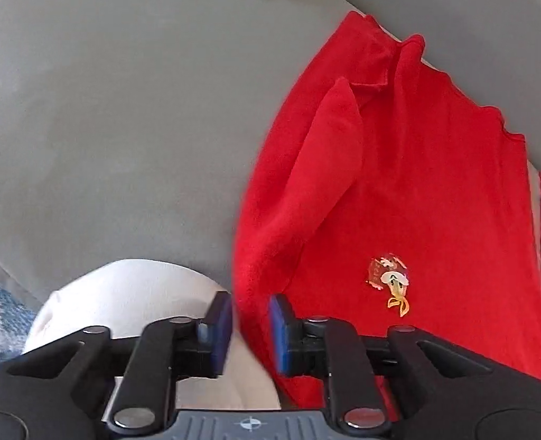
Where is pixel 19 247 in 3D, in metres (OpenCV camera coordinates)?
(-0.144, 0.017, 0.192)

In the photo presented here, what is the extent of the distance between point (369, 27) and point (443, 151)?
8.28 inches

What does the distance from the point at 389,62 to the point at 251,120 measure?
276mm

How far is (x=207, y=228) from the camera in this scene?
0.772 ft

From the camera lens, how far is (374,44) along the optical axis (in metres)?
0.48

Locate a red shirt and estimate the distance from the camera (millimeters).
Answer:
(417, 218), 346 millimeters

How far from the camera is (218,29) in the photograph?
14.12 inches

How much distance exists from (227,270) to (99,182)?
0.09m

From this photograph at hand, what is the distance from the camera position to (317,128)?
287 millimetres

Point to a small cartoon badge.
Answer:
(391,279)

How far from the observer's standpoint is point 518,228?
0.44m

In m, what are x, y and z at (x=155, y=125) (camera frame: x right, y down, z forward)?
(-0.079, -0.065, 0.256)

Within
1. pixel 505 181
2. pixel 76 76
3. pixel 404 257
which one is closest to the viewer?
pixel 76 76

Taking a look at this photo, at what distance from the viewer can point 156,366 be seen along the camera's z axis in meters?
0.08

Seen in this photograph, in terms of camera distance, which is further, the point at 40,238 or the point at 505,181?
the point at 505,181

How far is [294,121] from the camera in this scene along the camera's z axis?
31.9cm

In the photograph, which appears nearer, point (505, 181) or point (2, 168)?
point (2, 168)

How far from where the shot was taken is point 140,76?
27.4 cm

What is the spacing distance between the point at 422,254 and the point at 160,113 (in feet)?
0.79
